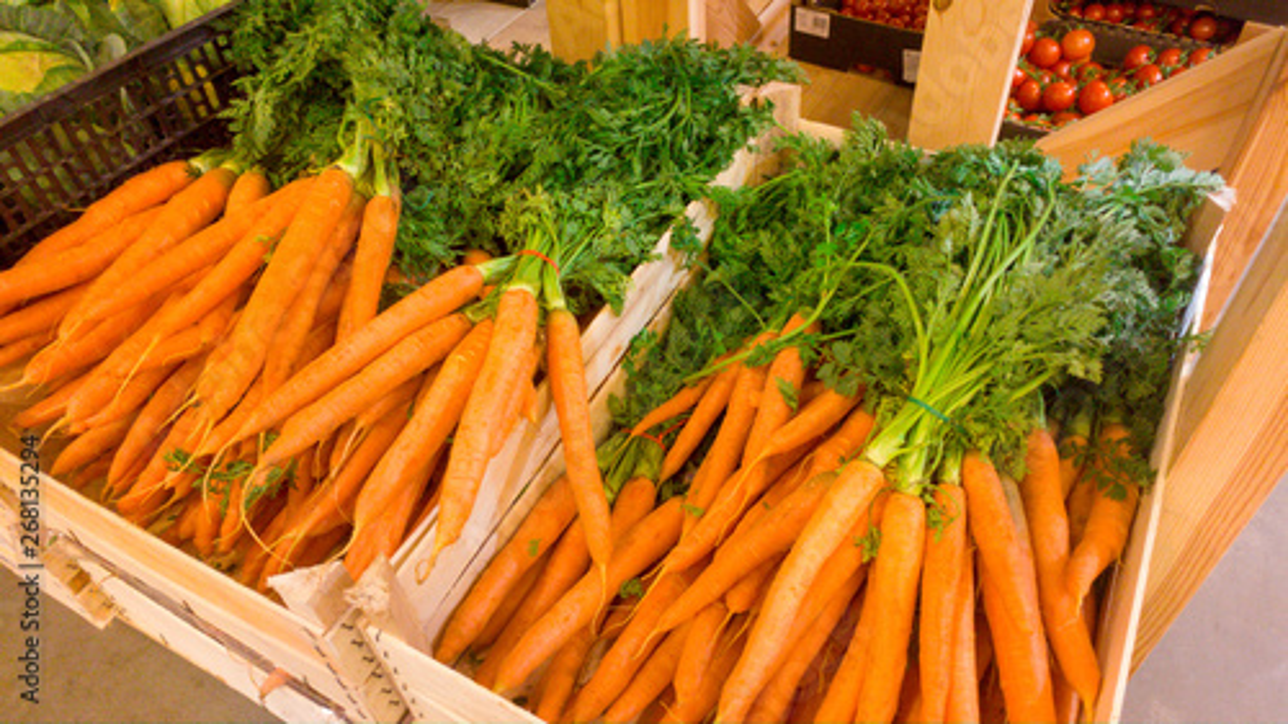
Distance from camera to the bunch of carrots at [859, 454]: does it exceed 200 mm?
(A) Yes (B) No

A

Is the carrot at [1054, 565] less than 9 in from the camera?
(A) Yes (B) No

B

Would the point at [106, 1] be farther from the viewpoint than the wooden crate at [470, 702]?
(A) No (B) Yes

B

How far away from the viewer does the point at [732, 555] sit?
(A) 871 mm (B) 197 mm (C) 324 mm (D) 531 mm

D

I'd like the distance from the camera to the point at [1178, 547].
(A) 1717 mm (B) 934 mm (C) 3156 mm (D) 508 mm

D

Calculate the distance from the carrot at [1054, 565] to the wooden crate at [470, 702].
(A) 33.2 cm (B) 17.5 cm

A

